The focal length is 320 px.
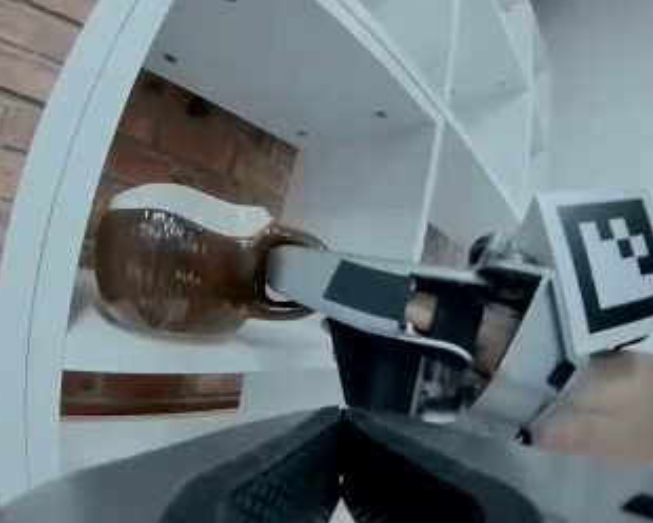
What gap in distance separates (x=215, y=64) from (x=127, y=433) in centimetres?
43.2

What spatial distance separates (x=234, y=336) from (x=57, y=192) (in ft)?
0.439

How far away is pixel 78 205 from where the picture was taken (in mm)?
112

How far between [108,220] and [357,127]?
287 millimetres

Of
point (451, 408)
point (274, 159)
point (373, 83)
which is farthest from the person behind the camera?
point (274, 159)

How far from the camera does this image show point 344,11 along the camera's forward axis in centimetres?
19.3

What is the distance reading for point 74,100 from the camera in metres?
0.102

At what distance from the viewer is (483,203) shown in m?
0.544

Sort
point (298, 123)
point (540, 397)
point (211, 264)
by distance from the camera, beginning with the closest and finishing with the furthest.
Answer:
point (540, 397) < point (211, 264) < point (298, 123)

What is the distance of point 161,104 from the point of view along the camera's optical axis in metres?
0.381

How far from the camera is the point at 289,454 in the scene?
77 millimetres

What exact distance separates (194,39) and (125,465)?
30.7 cm

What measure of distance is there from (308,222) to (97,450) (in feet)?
1.269

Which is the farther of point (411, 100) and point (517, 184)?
point (517, 184)

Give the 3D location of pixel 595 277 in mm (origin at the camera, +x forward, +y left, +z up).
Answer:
(98, -101, -7)

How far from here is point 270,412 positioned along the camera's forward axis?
394 millimetres

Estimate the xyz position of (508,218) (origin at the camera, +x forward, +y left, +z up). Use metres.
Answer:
(0.586, -0.370, 0.087)

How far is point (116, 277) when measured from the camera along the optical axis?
0.457ft

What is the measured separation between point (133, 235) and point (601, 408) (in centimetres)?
23.0

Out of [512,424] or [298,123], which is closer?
[512,424]

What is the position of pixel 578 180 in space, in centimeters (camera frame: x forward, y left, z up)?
(99.2, -95.7, 30.6)

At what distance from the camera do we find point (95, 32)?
0.100m

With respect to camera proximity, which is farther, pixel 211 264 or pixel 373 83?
pixel 373 83
